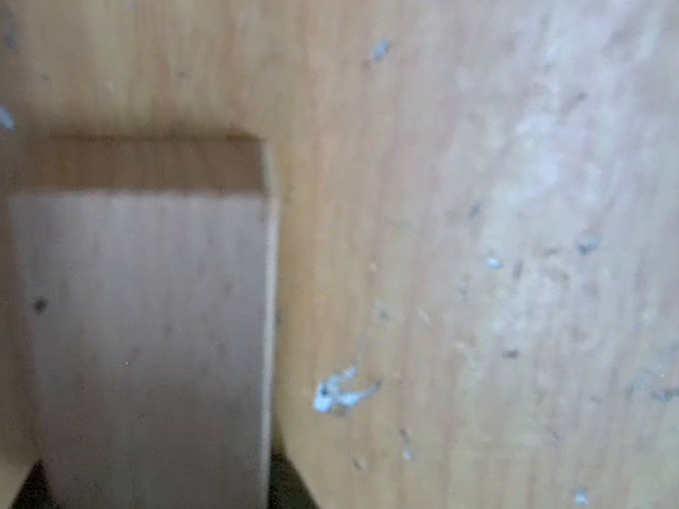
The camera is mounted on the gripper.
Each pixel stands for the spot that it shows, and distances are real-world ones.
the spot at (277, 127) ↔ the spot at (304, 51) distance = 1 cm
the spot at (346, 184) ↔ the spot at (14, 486) distance = 7 cm
the spot at (254, 204) ↔ the spot at (347, 493) distance = 6 cm
